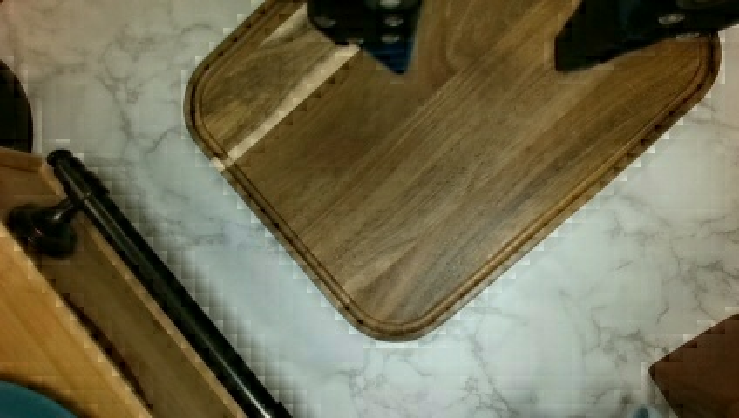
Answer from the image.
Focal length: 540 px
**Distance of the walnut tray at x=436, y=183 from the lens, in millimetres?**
Around 447 millimetres.

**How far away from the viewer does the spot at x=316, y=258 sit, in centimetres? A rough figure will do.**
The spot at x=316, y=258 sits about 45 centimetres away.

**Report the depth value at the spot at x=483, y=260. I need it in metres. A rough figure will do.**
It's roughly 0.44 metres from the lens.

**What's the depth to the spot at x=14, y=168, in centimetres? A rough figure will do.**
Somewhere near 42 centimetres.

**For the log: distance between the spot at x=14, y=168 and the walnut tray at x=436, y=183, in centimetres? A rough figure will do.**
The distance is about 33 centimetres.

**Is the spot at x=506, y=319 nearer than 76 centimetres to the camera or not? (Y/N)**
Y

